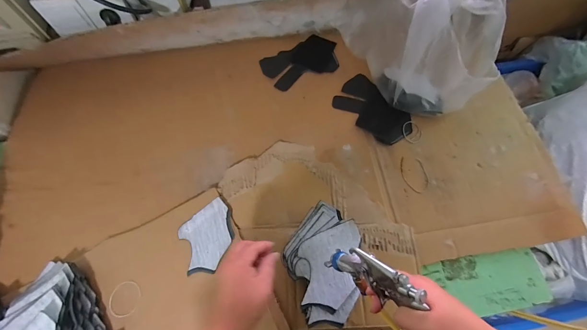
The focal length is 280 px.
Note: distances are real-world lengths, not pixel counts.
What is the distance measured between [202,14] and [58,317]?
0.618 metres

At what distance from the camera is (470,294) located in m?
0.527

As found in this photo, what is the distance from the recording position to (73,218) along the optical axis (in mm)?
577

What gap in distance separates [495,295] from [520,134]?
1.169 ft

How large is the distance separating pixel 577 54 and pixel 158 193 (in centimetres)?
121.3

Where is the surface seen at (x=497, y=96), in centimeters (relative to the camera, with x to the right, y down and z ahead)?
(46.9, -15.8, 64.7)

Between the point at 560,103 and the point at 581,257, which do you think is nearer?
the point at 581,257

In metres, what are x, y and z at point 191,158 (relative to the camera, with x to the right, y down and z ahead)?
(-0.232, -0.016, 0.637)

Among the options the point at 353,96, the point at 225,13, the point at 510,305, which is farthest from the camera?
the point at 353,96

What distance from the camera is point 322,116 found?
65.8cm

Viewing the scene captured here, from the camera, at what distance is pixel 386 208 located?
577 millimetres

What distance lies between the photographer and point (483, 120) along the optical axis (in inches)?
25.23

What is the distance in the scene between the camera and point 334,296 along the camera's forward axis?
42.2 centimetres

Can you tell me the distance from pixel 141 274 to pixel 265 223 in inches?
9.80

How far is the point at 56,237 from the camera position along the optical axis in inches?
22.07

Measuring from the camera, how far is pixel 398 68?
2.021 ft

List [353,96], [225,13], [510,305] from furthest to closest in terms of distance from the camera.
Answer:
[353,96] > [225,13] > [510,305]

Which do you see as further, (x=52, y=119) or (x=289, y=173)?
(x=52, y=119)

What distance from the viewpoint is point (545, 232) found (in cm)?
56.5

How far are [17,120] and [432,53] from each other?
0.945m

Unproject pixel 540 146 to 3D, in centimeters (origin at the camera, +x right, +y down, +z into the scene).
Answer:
(54.7, -4.2, 62.3)

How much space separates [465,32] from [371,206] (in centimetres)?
46.6

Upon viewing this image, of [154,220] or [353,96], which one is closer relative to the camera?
[154,220]
